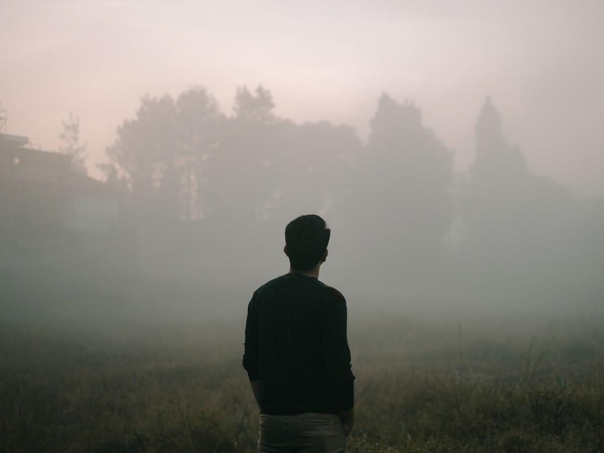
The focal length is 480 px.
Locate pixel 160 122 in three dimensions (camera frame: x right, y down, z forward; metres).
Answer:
(-14.89, -10.96, 50.75)

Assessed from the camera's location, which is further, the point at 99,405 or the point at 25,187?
the point at 25,187

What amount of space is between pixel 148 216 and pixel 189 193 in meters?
5.59

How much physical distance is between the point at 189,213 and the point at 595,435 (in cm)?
4674

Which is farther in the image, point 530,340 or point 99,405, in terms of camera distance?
point 530,340

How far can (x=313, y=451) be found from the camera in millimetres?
2684

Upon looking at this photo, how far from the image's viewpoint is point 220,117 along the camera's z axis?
164 ft

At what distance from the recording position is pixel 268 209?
4806cm

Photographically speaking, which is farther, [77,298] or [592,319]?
[77,298]

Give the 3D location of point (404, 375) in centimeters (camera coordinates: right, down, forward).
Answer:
(213, 309, 999)

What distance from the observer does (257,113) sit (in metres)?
49.7

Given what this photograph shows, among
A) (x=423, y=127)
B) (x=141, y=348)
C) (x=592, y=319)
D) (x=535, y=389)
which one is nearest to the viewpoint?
(x=535, y=389)

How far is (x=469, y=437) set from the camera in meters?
6.07

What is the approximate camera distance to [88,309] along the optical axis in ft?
81.4

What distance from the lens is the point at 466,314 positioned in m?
25.3

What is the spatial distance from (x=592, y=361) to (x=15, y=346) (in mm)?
14710

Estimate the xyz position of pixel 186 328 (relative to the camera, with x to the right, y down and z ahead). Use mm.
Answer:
(-4768, 4206, 19907)

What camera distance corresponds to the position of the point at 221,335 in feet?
58.0

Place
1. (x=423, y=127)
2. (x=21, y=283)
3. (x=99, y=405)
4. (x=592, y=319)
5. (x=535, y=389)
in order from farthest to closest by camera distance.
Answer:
1. (x=423, y=127)
2. (x=21, y=283)
3. (x=592, y=319)
4. (x=99, y=405)
5. (x=535, y=389)

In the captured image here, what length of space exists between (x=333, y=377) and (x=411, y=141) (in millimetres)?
46116

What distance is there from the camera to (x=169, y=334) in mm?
18110

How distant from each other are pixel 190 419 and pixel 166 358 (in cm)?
676

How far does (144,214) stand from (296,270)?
150 feet
